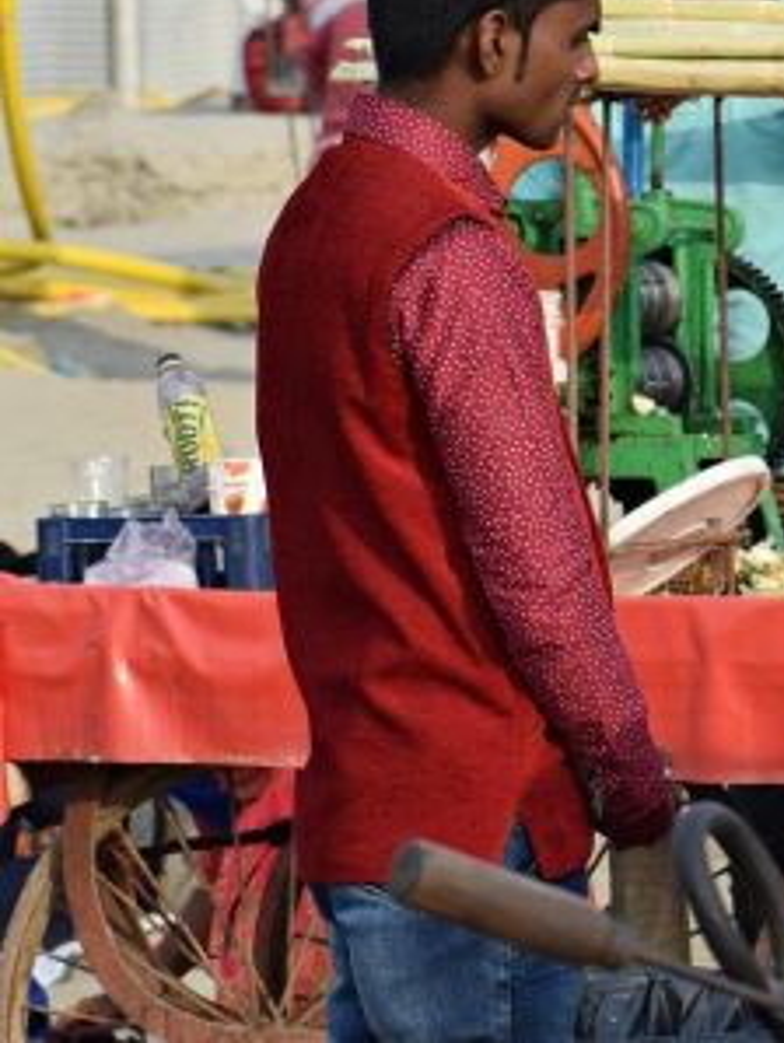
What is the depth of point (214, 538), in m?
10.106
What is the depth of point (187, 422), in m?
10.616
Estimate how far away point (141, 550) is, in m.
10.012
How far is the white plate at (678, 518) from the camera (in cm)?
971.8
